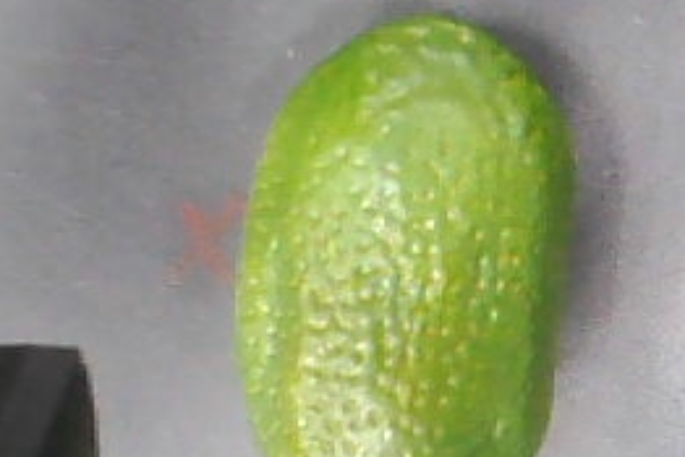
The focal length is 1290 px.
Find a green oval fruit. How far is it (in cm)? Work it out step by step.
Pixel: (411, 191)
Edge pixels: (242, 271), (557, 306)
Size in the image = sqrt((557 - 242)**2 + (306 - 271)**2) = 317 px
Actual size ~ 4.7 cm
Distance from the camera = focal length * actual size / size in the image = 1290 * 4.7 / 317 = 19.1 cm
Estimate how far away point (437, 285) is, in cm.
17.9
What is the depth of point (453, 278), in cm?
17.9
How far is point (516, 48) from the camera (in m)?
0.23
